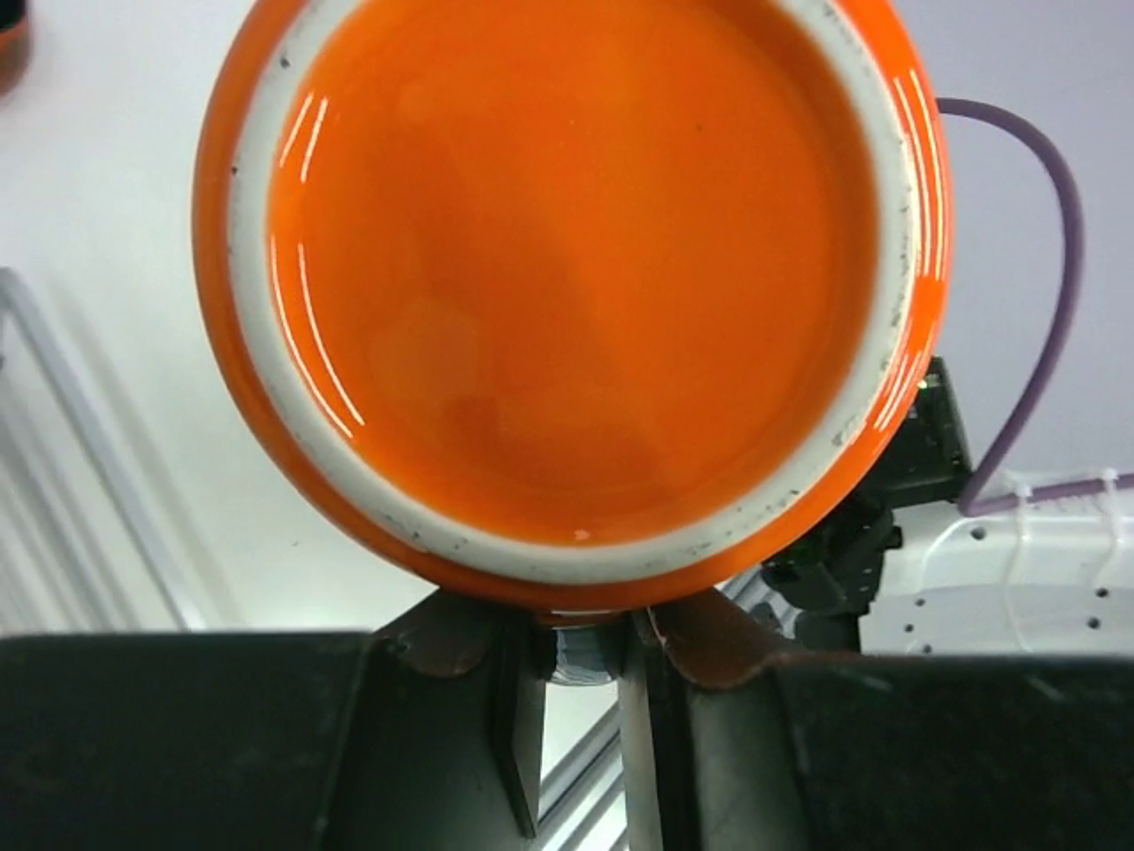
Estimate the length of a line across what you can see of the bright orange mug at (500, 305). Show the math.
Real size: about 8.3 cm
Edge pixels: (202, 305), (943, 305)
Apparent size = 943 - 202 = 741 px
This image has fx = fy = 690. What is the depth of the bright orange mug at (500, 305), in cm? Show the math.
Distance from the camera = focal length * real size / apparent size = 690 * 8.3 / 741 = 7.7 cm
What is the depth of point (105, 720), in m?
0.032
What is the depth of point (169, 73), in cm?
45.2
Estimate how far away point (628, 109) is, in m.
0.080
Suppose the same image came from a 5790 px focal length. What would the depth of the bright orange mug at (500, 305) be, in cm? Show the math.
Distance from the camera = focal length * real size / apparent size = 5790 * 8.3 / 741 = 64.9 cm
